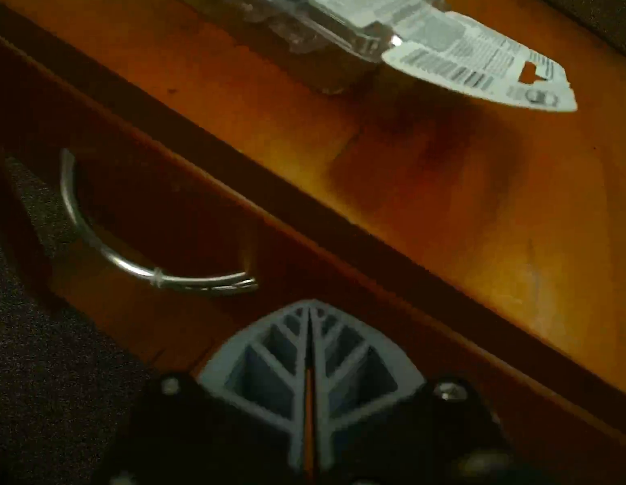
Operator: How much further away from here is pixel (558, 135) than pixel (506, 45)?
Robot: 4.0 cm
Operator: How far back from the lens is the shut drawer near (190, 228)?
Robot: 16.0 cm
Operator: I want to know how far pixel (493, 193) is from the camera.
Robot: 14.3 cm
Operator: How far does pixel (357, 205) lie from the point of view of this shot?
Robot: 12.0 cm
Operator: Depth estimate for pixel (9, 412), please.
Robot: 52.9 cm
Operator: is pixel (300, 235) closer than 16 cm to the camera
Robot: yes
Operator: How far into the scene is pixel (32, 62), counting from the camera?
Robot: 13.3 cm
